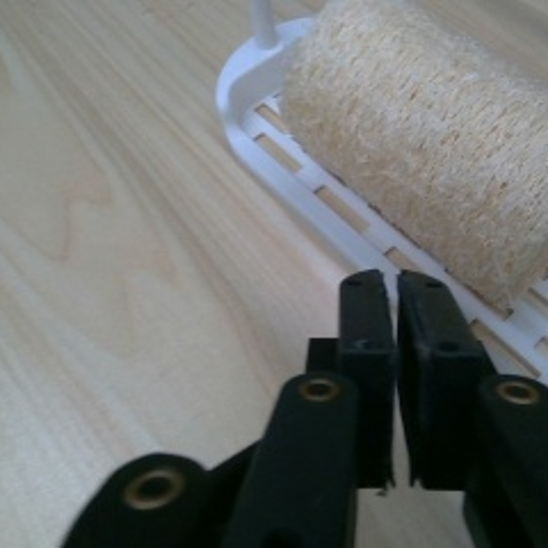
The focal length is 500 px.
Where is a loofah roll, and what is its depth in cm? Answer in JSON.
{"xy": [466, 151], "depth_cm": 10.7}
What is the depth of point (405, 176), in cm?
11.6
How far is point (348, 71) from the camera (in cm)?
12.0
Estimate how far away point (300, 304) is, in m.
0.142
